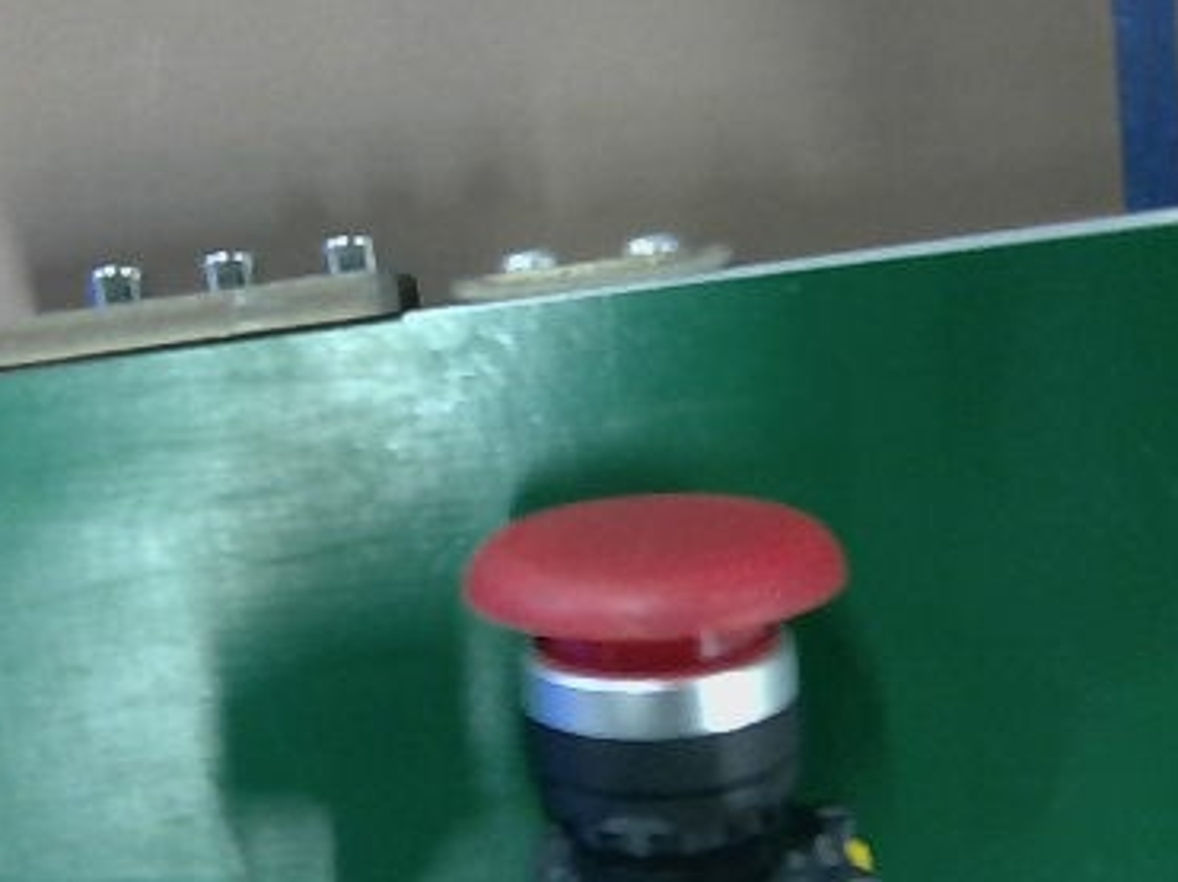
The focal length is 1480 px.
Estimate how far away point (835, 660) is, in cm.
17.6
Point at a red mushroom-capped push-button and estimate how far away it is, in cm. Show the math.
Location: (647, 581)
Edges: (466, 584), (842, 584)
Size in the image = 842 − 466 = 376 px
Physical size ≈ 4.2 cm
Depth = focal length × physical size / size in the image = 1480 × 4.2 / 376 = 16.5 cm
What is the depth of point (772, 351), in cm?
17.1
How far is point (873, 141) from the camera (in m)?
0.23
